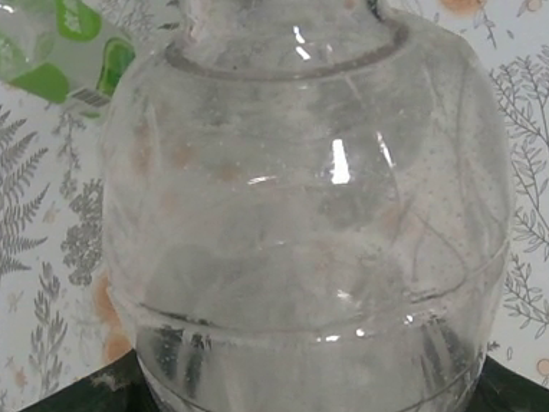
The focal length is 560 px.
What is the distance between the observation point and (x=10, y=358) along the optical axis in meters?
0.448

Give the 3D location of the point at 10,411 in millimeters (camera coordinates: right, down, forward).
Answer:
(-207, 162, 439)

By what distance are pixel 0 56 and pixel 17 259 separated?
0.598 feet

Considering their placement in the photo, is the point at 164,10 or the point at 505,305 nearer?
the point at 505,305

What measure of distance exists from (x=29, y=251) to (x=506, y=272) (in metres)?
0.359

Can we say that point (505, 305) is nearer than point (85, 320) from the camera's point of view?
Yes

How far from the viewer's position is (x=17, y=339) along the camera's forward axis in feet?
1.469

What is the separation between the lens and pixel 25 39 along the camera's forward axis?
0.339 m

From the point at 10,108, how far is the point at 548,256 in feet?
1.419

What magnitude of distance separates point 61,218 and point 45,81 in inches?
4.99

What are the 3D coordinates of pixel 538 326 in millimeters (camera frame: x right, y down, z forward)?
(143, 65, 290)

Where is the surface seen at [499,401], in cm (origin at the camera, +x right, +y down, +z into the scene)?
(3.7, 3.2, 8.8)

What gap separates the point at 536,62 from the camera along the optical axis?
0.316 metres

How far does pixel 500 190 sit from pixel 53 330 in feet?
1.106

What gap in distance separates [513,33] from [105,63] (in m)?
0.252

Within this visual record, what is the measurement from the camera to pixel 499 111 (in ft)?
1.046

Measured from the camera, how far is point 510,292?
0.982 feet

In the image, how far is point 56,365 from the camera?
1.401ft

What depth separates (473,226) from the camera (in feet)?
0.980

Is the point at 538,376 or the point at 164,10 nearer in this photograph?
the point at 538,376

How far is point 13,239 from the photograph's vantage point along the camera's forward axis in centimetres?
46.8
